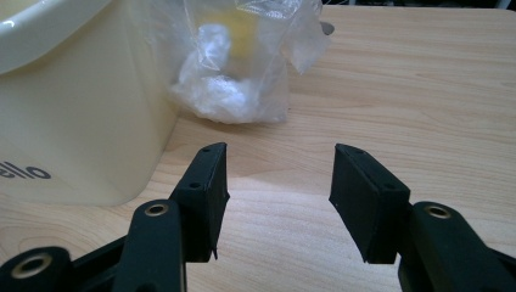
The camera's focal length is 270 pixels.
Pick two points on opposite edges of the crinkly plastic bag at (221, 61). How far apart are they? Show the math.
Physical size ≈ 13.7 cm
Endpoints: (156, 61), (314, 61)
Size in pixels = 314 - 156 = 158 px
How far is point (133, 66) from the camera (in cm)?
20.4
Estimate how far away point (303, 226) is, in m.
0.191
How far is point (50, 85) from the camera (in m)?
0.143
